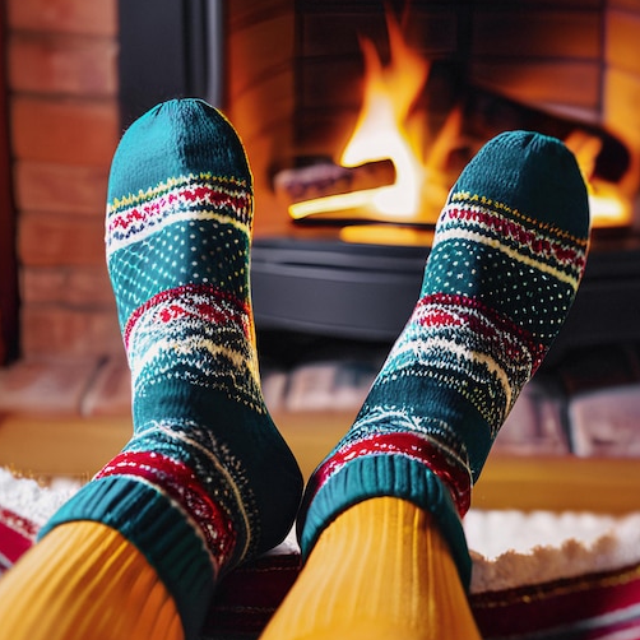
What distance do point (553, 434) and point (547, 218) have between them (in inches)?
16.3

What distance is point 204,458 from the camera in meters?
0.71

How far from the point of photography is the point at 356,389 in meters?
1.42

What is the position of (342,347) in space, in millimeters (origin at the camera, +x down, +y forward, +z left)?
(43, 1562, -35)

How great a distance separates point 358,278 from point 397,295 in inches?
2.3

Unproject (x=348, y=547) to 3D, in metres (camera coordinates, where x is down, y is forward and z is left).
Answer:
(0.13, 0.59, -0.02)

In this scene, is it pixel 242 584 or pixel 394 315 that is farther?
pixel 394 315

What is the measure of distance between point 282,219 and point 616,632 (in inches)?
36.7

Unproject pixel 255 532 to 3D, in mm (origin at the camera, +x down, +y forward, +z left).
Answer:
(157, 738, 48)

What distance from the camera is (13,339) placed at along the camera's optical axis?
156cm

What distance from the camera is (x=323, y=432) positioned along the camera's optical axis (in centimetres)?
131

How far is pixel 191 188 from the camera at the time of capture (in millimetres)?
969

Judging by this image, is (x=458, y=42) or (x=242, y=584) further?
(x=458, y=42)

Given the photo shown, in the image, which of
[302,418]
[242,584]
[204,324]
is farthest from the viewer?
[302,418]

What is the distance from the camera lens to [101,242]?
148 centimetres

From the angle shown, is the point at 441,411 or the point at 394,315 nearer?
the point at 441,411

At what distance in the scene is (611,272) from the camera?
4.43ft

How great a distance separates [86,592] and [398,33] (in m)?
1.04

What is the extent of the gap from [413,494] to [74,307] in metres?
1.01

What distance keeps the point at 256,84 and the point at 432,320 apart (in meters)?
0.65

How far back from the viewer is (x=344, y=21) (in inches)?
54.3

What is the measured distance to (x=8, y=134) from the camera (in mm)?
1464

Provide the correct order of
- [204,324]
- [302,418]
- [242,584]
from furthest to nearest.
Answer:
[302,418]
[204,324]
[242,584]
